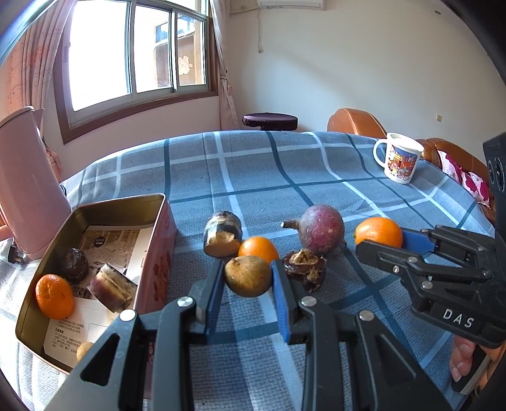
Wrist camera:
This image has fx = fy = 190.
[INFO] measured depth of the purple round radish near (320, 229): 16.7 centimeters.
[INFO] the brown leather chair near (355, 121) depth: 107.7 centimeters.
